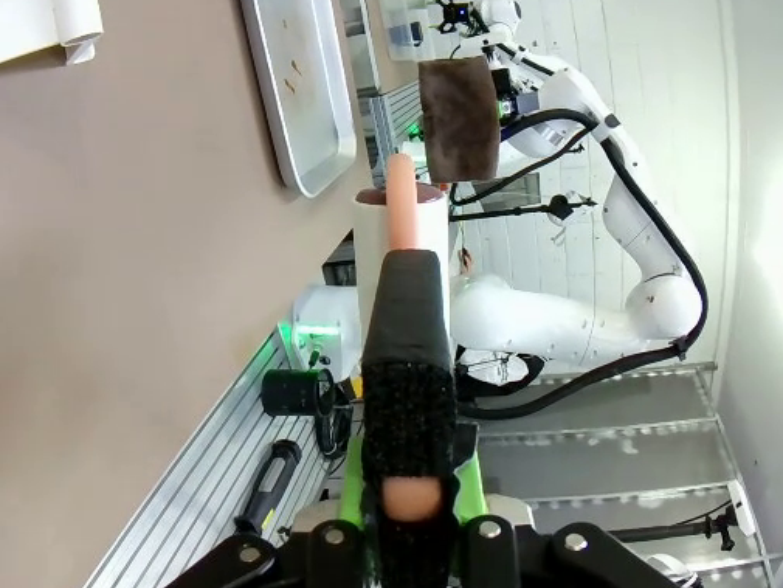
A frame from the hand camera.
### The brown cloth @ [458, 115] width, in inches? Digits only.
4.0

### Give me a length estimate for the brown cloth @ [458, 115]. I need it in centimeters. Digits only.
16.3

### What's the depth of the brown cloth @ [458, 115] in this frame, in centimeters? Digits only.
71.4

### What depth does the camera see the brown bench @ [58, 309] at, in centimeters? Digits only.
34.3

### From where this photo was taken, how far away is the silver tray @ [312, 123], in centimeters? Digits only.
80.2

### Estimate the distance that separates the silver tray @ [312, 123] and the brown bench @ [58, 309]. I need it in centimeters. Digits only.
54.1

